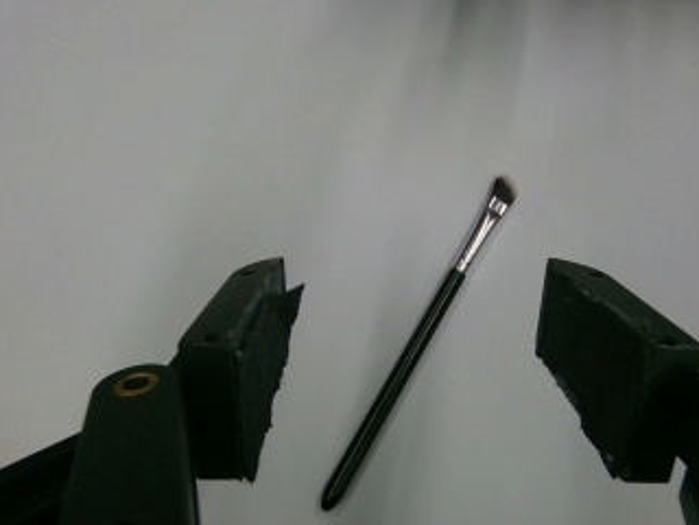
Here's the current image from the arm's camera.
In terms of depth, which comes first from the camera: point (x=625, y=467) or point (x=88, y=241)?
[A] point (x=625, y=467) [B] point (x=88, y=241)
A
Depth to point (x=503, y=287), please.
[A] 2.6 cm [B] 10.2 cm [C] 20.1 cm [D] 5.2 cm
C
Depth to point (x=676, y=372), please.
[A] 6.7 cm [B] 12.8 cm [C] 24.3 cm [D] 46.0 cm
A
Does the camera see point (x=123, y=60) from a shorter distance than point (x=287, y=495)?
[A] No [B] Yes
A
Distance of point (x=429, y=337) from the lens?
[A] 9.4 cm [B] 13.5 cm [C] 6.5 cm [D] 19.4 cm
D
